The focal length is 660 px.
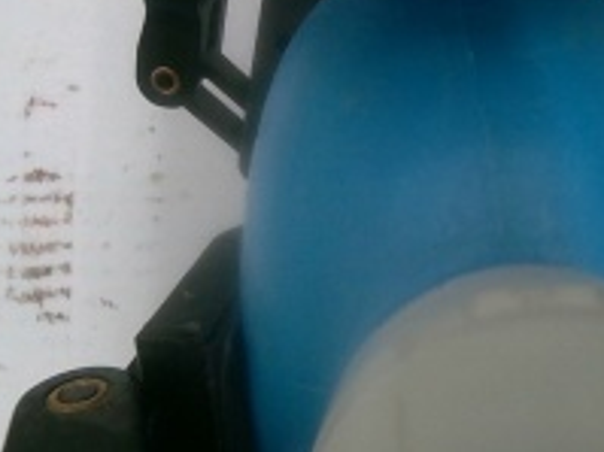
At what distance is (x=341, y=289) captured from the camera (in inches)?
2.69

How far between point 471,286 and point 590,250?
13mm

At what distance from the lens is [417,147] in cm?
6.8

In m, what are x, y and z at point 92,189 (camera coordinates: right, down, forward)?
(-0.097, -0.017, 0.328)

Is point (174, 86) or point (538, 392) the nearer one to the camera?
point (538, 392)

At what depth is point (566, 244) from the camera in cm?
6.2

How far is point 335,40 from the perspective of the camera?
0.259 feet

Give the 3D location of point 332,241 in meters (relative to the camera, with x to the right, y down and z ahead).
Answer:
(0.003, 0.002, 0.070)

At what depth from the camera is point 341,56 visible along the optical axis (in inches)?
3.04

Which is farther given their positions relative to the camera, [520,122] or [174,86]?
[174,86]

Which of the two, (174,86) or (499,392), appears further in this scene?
(174,86)

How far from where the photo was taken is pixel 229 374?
0.078 m

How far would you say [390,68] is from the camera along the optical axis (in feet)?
0.240

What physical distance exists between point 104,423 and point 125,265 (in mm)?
265

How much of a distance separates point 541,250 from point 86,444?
0.048 m

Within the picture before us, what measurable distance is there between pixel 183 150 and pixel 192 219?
0.033 meters

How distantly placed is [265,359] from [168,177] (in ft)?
0.842

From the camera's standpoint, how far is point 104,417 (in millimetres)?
70

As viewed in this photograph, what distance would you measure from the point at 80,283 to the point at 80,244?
1.9cm

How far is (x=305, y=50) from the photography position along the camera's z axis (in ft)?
0.270

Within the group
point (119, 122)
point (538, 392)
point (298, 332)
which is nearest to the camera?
point (538, 392)

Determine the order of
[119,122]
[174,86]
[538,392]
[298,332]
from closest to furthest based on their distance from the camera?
1. [538,392]
2. [298,332]
3. [174,86]
4. [119,122]

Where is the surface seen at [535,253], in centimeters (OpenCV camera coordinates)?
(2.3, 0.3, 6.2)
